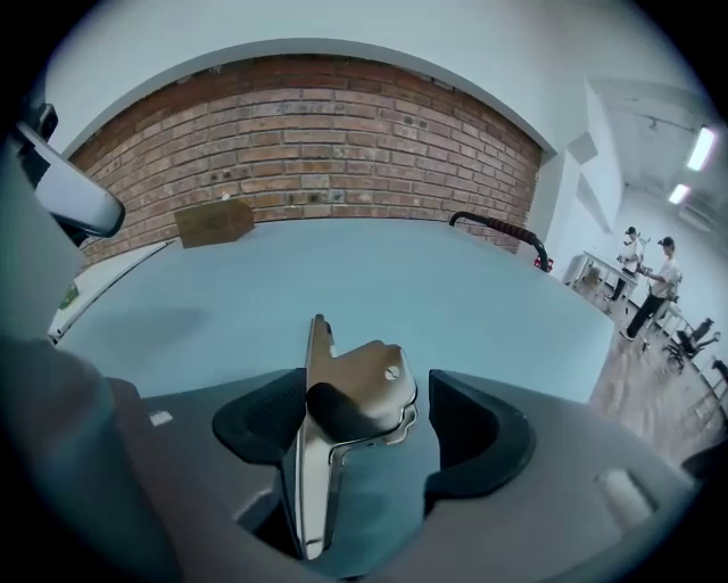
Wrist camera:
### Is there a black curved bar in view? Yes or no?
Yes.

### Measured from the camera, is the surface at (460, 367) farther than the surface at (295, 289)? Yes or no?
No.

